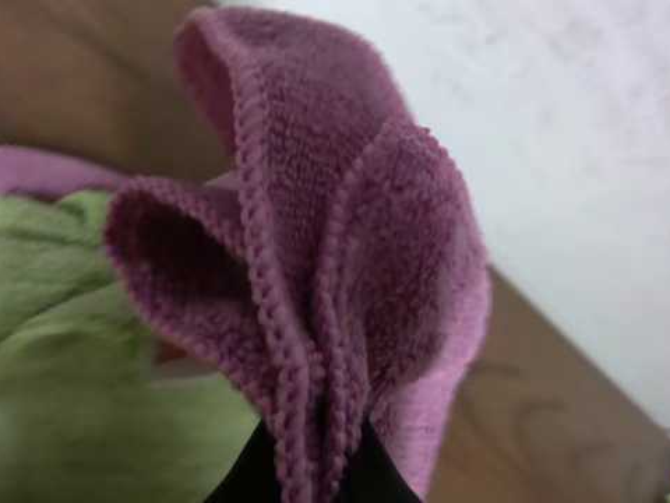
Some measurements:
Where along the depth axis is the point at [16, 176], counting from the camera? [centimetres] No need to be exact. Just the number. 15
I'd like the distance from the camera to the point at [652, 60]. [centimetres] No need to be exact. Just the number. 25
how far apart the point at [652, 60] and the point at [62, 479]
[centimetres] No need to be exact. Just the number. 34
